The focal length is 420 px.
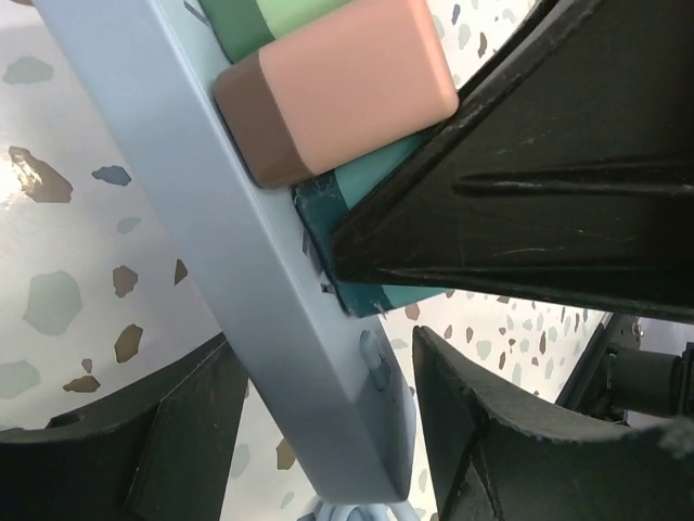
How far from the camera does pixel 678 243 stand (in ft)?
0.254

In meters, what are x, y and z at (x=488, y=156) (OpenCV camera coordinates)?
(0.027, -0.021, 0.084)

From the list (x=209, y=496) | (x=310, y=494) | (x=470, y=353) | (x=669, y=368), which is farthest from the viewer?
(x=669, y=368)

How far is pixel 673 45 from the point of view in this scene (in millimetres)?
68

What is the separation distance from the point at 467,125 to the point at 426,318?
19.3 centimetres

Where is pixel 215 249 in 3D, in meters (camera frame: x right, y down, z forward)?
(-0.031, -0.003, 0.095)

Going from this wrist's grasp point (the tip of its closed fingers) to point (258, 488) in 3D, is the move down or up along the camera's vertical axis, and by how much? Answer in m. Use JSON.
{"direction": "down", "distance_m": 0.077}

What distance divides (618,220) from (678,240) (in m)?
0.011

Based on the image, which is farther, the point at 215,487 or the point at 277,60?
the point at 215,487

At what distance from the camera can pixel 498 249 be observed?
90mm

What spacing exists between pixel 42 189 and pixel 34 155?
0.42 inches

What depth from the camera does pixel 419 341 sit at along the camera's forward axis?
13.8cm

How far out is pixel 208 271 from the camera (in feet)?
0.323

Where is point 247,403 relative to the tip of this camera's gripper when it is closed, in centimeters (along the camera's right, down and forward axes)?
(-3.8, 3.7, 3.7)

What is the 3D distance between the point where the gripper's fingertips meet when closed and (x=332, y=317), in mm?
44

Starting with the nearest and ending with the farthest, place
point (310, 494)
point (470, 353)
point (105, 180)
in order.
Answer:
point (105, 180)
point (310, 494)
point (470, 353)

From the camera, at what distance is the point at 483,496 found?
7.4cm

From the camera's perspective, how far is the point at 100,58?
8.3 cm

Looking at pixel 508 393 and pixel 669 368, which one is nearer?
pixel 508 393

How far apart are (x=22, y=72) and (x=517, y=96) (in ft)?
0.487

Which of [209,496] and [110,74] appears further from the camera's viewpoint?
[209,496]

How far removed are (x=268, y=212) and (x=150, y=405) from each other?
1.76 inches

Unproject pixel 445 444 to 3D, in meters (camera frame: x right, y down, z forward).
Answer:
(0.022, 0.043, 0.101)

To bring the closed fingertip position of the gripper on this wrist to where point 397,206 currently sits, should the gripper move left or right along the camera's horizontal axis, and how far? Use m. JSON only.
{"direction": "right", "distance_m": 0.018}

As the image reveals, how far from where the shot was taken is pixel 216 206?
0.298ft

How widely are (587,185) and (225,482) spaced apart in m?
0.117

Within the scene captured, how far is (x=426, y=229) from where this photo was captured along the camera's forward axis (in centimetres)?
9.3
